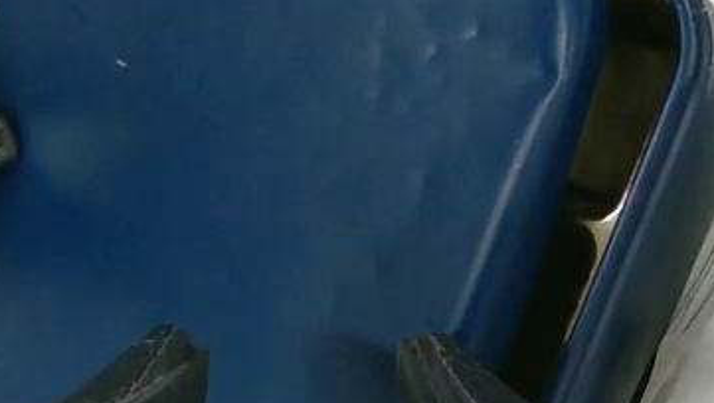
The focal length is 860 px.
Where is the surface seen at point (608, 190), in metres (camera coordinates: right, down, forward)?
(0.044, -0.002, 0.152)

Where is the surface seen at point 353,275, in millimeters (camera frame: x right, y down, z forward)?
(-1, 14, 167)

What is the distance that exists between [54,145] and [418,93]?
114 millimetres

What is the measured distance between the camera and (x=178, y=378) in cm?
12.0

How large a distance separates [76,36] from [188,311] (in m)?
0.083

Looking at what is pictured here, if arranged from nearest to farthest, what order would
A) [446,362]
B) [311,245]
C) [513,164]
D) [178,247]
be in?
1. [446,362]
2. [513,164]
3. [311,245]
4. [178,247]

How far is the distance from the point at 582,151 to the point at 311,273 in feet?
0.188

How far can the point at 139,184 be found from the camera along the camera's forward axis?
8.10 inches

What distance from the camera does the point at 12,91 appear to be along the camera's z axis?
24.0 centimetres

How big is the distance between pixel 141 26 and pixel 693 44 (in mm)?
127

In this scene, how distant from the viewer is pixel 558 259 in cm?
15.6

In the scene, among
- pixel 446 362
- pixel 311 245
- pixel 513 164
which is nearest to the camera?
pixel 446 362

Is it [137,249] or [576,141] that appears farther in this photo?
[137,249]

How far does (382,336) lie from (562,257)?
0.036m

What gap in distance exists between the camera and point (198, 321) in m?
0.190

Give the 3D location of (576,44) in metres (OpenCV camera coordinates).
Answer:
(0.036, -0.026, 0.145)

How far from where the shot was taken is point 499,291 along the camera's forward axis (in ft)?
0.496

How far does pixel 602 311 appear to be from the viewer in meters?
0.151

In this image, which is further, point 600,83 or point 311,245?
point 311,245

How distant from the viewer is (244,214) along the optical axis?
0.605 feet

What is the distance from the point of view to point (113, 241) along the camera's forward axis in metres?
0.210

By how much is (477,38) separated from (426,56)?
0.011 meters

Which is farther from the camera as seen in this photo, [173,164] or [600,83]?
[173,164]
